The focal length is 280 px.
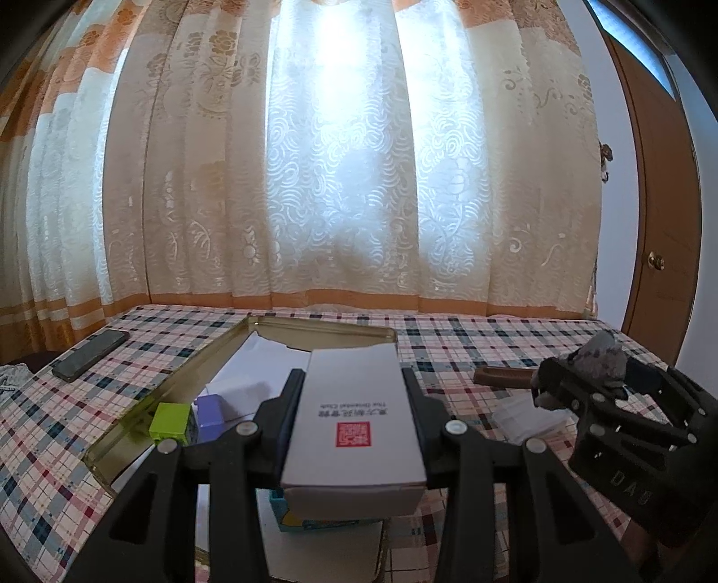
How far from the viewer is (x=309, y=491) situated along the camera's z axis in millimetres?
62

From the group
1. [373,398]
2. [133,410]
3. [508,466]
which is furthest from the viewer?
[133,410]

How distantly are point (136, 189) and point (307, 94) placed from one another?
404mm

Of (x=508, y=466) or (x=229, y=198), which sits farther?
(x=229, y=198)

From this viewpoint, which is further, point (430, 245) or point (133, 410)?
point (430, 245)

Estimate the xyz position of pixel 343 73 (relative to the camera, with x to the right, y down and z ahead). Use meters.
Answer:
(-0.014, -0.421, 0.362)

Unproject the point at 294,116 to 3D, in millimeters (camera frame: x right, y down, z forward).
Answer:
(-98, -331, 386)

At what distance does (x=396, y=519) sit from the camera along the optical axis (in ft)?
0.467

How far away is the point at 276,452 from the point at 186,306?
55.1cm

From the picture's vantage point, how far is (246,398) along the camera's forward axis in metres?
0.224

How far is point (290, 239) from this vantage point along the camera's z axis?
47.1 centimetres

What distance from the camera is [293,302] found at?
20.29 inches

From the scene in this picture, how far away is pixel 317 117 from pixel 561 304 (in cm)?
65.2

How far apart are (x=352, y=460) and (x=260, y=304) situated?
1.570 ft

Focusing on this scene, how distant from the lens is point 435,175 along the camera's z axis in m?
0.424

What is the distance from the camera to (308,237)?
1.594 ft

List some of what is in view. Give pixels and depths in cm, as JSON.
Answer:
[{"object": "gold tin", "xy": [323, 326], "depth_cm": 34.9}]

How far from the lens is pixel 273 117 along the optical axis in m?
0.374
